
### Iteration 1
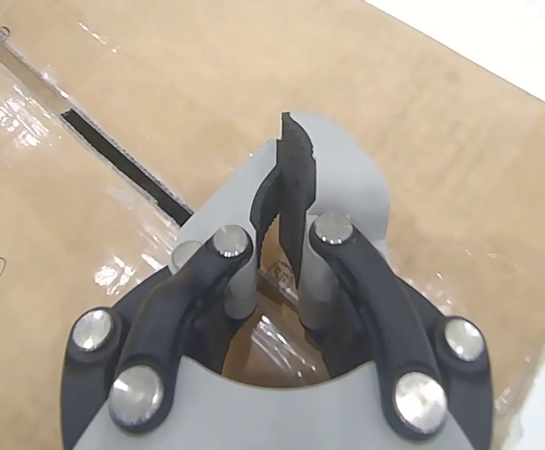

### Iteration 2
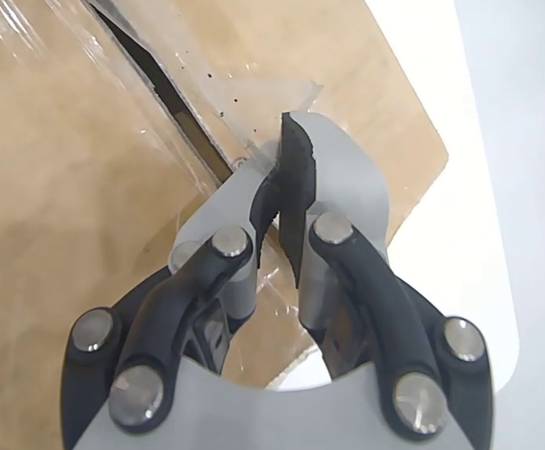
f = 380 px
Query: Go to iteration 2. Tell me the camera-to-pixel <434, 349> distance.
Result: about 2.9 inches
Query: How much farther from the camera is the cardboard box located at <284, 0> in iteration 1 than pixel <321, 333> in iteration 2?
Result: 2.3 inches
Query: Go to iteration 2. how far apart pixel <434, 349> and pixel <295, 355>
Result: about 4.0 inches
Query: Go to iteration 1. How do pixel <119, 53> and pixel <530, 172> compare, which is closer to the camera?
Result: pixel <530, 172>
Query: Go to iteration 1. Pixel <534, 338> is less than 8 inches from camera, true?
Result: yes
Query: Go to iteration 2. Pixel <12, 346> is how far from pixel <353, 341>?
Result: about 4.7 inches
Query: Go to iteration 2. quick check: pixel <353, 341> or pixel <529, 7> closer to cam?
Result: pixel <353, 341>
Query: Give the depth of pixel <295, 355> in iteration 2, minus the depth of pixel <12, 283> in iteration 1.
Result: 1.6 inches
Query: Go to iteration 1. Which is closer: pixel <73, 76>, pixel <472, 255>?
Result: pixel <472, 255>
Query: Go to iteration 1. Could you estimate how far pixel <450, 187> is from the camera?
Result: about 5.0 inches
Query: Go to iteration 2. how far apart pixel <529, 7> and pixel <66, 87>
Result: about 82.0 inches
